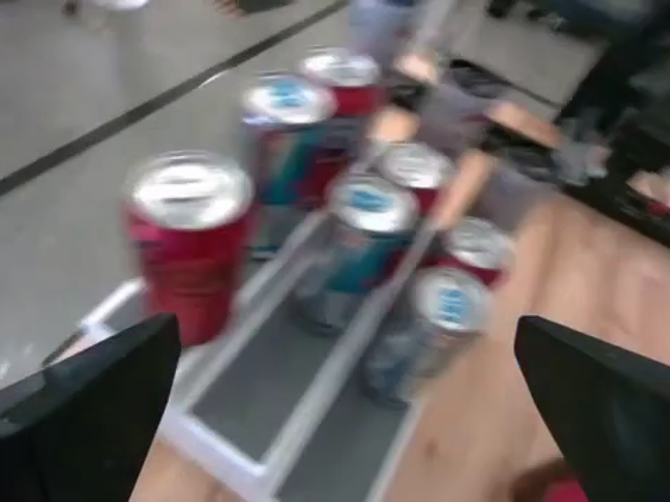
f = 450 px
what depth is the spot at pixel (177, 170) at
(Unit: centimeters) around 23.0 centimeters
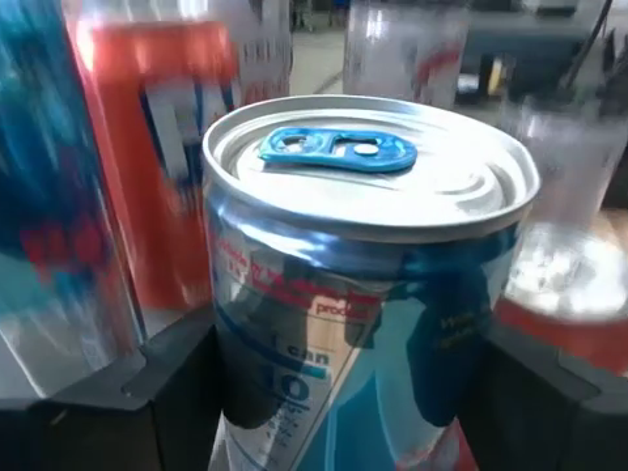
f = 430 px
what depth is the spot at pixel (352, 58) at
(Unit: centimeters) around 20.1 centimeters
